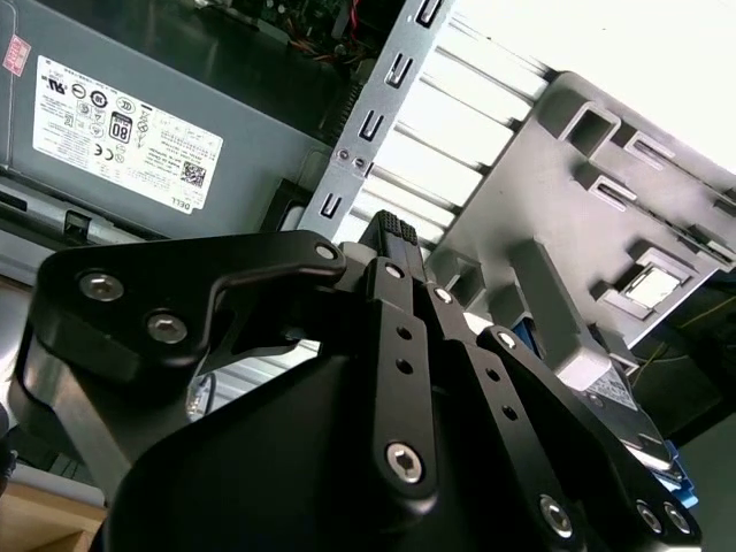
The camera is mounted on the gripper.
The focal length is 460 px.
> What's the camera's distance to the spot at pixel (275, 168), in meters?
It's roughly 0.200m from the lens.
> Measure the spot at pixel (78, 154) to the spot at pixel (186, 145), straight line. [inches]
Just about 2.0in.
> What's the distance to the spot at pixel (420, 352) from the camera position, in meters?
Looks like 0.091m.
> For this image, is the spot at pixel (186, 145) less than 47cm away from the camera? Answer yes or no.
Yes.
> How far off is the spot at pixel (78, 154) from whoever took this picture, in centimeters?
The depth is 20.1cm.
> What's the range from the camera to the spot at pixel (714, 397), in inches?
Close to 65.3in.
